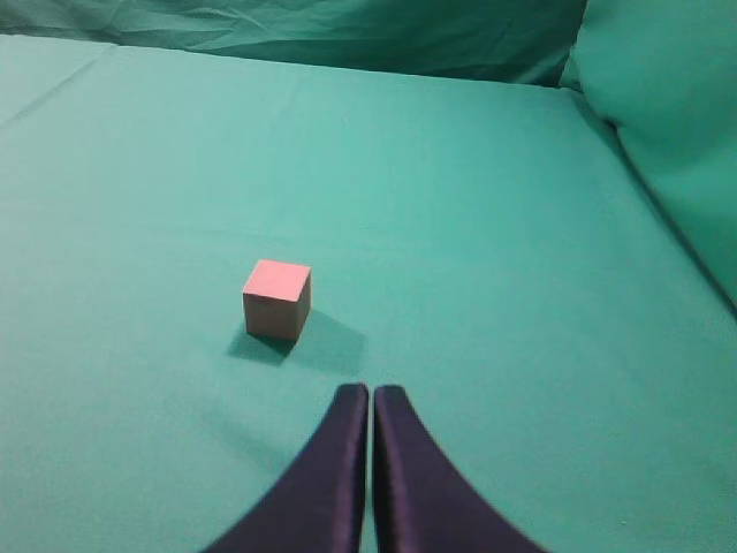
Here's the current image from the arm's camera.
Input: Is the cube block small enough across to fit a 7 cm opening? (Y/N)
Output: Y
